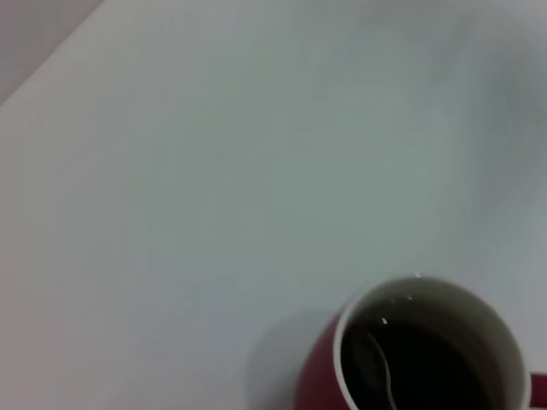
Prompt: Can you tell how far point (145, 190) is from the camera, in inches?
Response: 16.3 inches

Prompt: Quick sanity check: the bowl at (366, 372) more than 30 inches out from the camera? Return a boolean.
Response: False

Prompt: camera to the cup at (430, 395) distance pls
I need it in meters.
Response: 0.334 meters

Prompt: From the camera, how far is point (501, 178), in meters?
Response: 0.447 meters

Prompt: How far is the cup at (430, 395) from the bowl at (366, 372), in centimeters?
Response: 3.3 centimeters

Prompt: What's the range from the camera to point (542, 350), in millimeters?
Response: 383 millimeters

